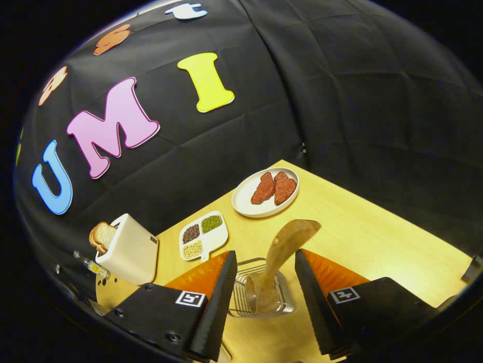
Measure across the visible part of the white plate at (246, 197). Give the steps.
True size ~ 20.2 cm
Edge pixels: (234, 208), (298, 177)
Apparent size = sqrt((298 - 234)**2 + (208 - 177)**2) = 71 px
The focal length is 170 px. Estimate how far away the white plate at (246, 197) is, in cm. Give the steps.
Distance = focal length * true size / apparent size = 170 * 20.2 / 71 = 48.4 cm
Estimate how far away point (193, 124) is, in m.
0.564
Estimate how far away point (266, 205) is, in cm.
42.8
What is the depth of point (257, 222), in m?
0.394
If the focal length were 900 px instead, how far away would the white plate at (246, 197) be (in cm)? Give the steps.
Distance = focal length * true size / apparent size = 900 * 20.2 / 71 = 256.1 cm
